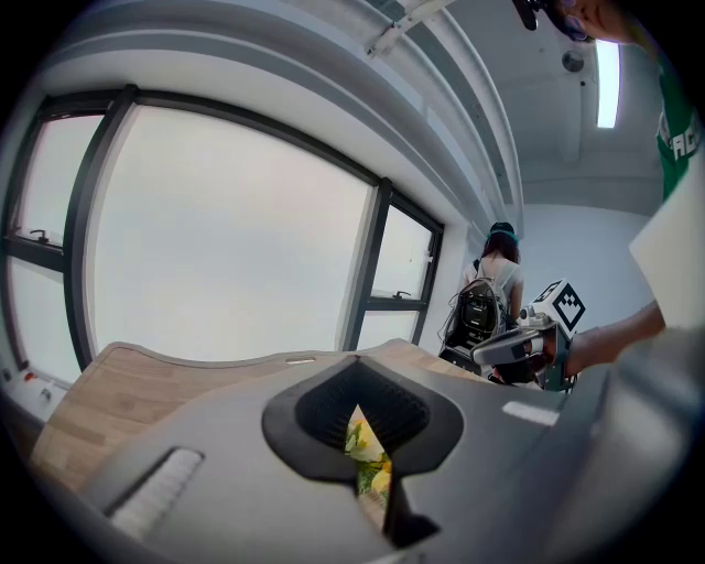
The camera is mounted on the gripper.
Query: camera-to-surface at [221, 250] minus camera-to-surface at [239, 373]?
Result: roughly 28.0 cm
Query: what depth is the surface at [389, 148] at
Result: roughly 76.0 cm
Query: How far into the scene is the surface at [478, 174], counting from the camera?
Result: roughly 99.5 cm
